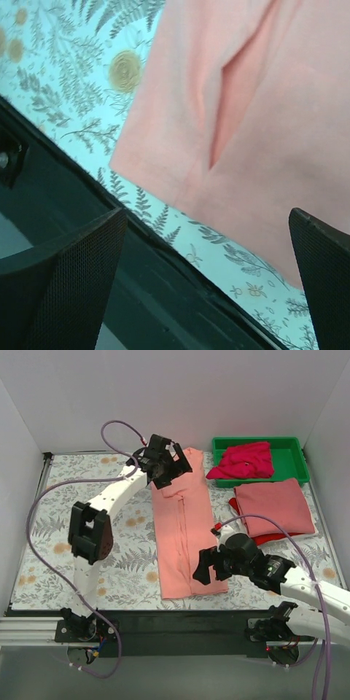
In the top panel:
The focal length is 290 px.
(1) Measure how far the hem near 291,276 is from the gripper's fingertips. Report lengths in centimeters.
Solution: 11.7 cm
